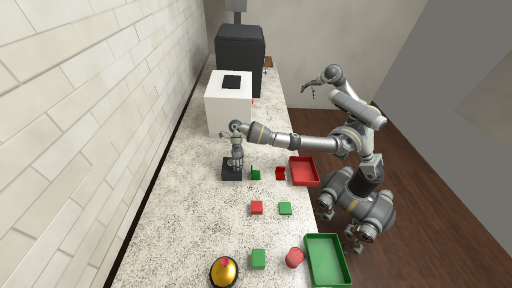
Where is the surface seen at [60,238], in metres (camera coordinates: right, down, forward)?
(-0.523, 0.253, 0.498)

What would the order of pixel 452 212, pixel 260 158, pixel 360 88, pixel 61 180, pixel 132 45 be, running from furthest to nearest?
pixel 360 88 > pixel 452 212 > pixel 260 158 > pixel 132 45 > pixel 61 180

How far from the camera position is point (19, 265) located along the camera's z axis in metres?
0.41

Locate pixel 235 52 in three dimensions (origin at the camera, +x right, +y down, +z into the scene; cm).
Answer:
(-15.1, -67.4, 137.1)

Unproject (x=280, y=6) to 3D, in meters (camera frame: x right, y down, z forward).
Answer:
(0.292, -1.640, 2.218)

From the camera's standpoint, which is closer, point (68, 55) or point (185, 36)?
point (68, 55)

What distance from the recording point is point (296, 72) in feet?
9.14

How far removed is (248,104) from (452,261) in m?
2.24

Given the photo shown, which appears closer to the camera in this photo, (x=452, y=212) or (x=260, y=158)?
(x=260, y=158)

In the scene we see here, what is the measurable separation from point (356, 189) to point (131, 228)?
6.269ft

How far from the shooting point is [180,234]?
0.80 meters

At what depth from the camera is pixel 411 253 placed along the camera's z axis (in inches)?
65.24

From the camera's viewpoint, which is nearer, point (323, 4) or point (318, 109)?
point (323, 4)

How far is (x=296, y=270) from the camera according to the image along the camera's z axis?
0.73m

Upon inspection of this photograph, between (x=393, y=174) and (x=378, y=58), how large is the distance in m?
1.65

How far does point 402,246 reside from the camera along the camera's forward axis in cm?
169.5

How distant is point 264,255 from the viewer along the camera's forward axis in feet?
2.37

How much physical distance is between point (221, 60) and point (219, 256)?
4.184 ft

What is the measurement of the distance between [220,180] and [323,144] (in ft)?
1.93

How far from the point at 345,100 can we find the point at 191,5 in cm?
150.5

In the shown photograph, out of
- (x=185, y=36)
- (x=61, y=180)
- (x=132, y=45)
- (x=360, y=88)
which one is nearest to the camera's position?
(x=61, y=180)

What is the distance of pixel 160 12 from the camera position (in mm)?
1031

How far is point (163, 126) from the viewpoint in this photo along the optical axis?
110.6 cm
